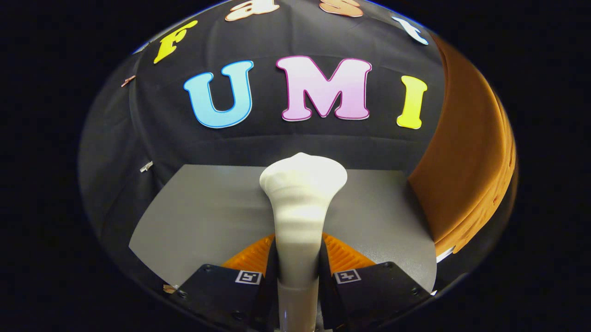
Question: Order pixel (x=182, y=197) and pixel (x=357, y=234) by distance to the camera: which is closest?
Answer: Pixel (x=357, y=234)

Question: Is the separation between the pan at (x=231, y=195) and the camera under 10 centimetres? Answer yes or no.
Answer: I don't see a pan.

Question: Guess how far pixel (x=217, y=204) is from the lens. (Unit: centimeters) Round it.
Answer: Around 23 centimetres

